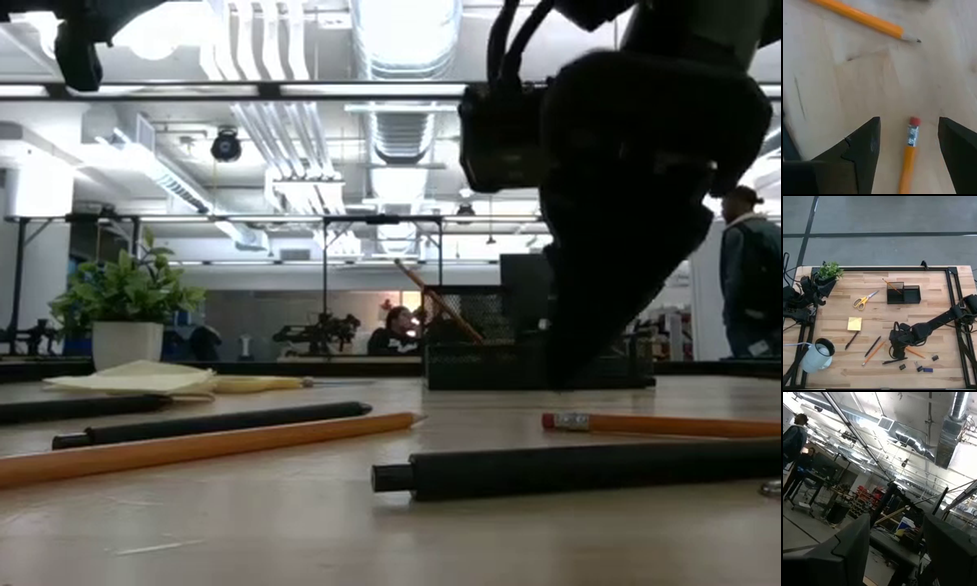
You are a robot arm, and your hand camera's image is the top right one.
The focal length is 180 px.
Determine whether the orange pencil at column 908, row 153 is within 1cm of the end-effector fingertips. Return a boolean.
False
